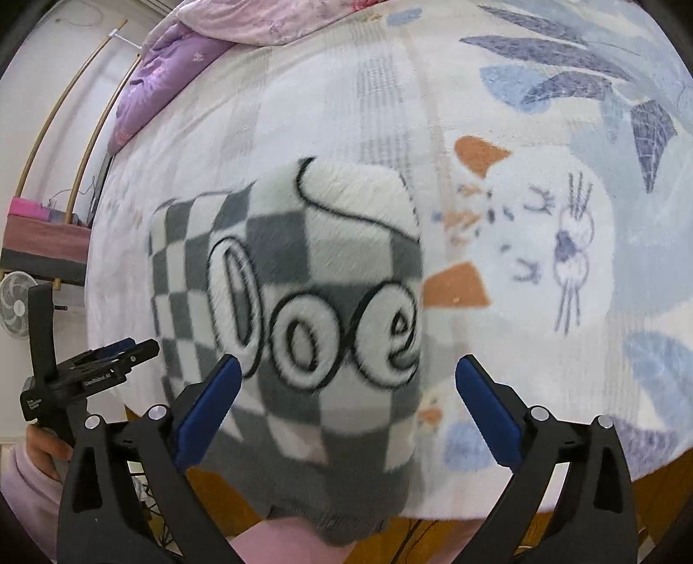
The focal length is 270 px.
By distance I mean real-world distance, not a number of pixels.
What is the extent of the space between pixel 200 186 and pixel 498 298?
449 millimetres

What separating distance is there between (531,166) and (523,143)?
2.4cm

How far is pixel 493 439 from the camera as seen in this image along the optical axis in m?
0.07

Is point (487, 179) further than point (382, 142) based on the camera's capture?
No

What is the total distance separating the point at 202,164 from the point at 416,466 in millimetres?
529

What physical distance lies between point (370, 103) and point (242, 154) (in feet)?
0.62

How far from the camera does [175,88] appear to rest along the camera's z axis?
1.667 ft

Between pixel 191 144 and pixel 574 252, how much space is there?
24.83 inches

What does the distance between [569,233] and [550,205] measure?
0.094ft

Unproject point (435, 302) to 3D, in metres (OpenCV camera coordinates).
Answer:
(0.071, 0.016, 0.206)

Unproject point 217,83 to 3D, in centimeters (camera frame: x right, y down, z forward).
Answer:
(-30.2, -46.5, 44.8)

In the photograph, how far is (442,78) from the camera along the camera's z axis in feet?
0.72

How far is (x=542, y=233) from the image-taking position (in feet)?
0.57

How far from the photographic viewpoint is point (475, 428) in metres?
0.18

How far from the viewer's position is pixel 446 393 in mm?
195

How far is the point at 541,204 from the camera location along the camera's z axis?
17.6 centimetres

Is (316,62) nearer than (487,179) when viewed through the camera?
No

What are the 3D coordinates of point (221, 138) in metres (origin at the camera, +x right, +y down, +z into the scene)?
(-0.216, -0.248, 0.382)

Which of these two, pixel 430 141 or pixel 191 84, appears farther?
pixel 191 84

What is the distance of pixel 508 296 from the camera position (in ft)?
0.59

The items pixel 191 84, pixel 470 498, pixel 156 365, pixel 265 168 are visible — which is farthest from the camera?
pixel 191 84

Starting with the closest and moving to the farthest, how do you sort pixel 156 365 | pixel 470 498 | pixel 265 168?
pixel 470 498, pixel 265 168, pixel 156 365

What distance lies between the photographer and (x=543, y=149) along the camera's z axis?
173mm
